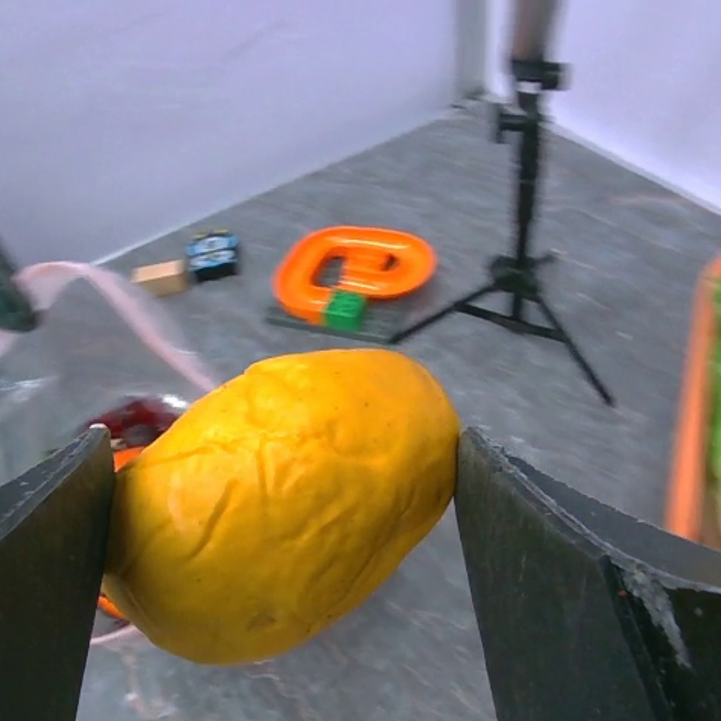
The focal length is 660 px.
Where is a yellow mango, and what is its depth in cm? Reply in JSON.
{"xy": [281, 503], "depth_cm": 12.3}
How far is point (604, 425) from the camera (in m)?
0.495
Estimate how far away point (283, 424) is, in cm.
13.0
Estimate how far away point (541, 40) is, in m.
0.414
